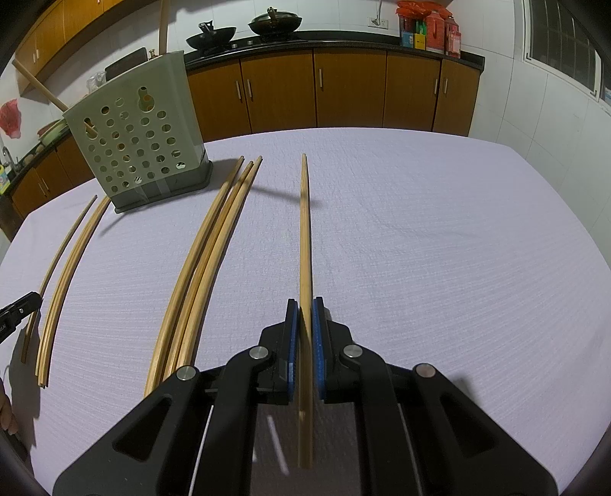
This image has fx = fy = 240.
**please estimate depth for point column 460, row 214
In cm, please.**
~18.6 cm

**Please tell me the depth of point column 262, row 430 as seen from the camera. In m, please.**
~0.091 m

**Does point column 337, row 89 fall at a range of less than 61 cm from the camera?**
no

